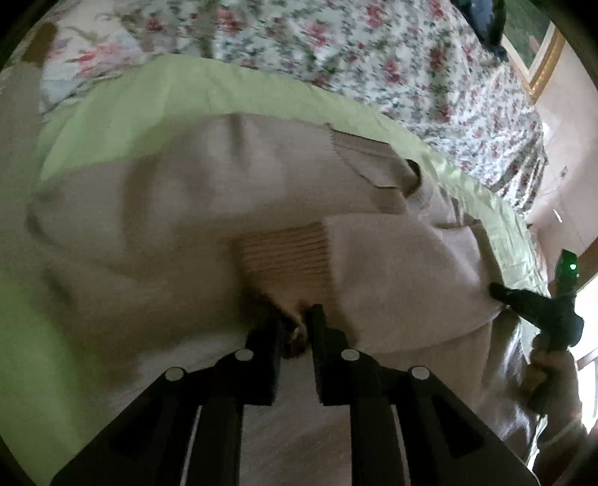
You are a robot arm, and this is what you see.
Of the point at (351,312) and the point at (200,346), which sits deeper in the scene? the point at (351,312)
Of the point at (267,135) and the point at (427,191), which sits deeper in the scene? the point at (427,191)
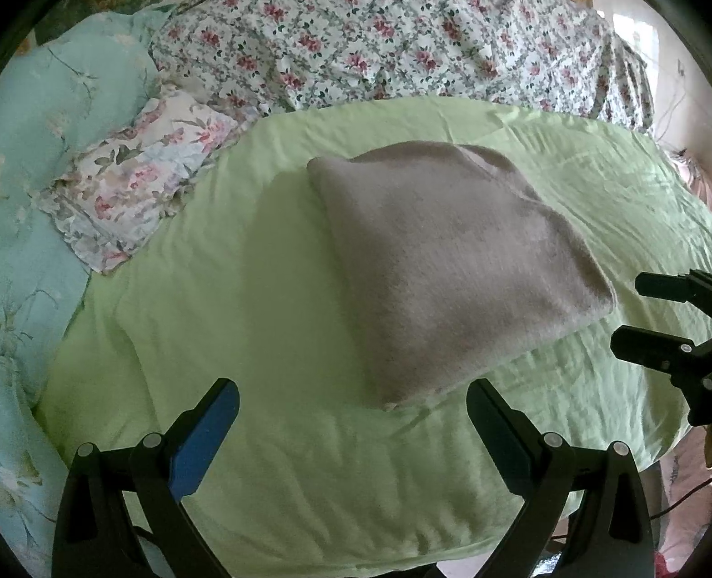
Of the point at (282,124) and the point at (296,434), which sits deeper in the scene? the point at (282,124)
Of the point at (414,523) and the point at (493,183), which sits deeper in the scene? the point at (493,183)
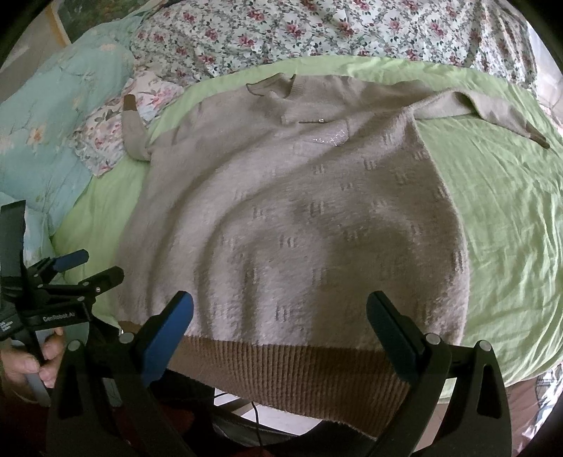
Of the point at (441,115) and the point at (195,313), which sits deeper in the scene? the point at (441,115)
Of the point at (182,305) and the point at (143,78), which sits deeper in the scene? the point at (143,78)
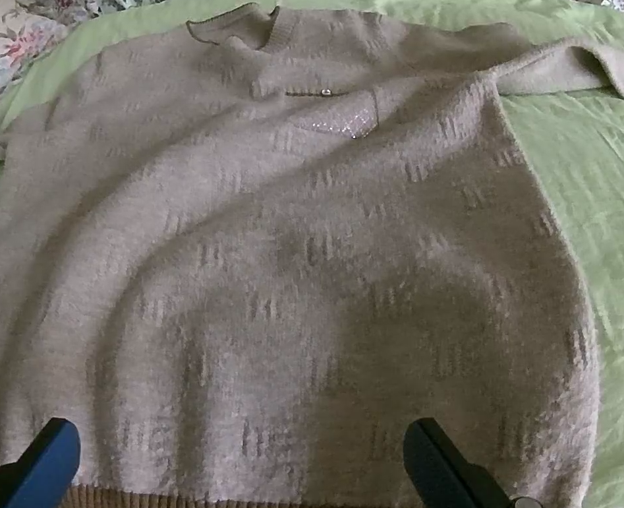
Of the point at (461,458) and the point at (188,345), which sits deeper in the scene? the point at (188,345)
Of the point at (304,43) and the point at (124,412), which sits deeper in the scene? the point at (304,43)
